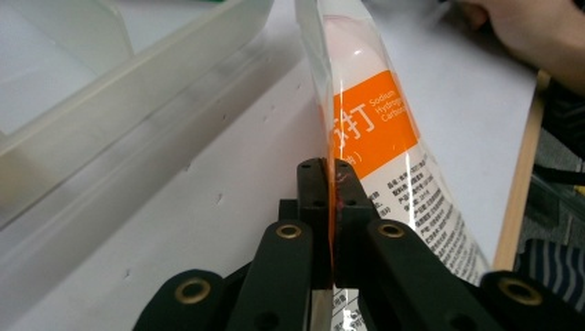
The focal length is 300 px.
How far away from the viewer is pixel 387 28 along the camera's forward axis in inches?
12.37

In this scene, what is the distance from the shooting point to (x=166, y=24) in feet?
0.768

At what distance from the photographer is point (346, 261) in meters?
0.083

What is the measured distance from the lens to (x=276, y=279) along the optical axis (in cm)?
5.9

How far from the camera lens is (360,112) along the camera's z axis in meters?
0.154

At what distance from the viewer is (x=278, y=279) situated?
2.32 inches

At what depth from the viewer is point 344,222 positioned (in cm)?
8.1

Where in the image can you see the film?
(375, 127)
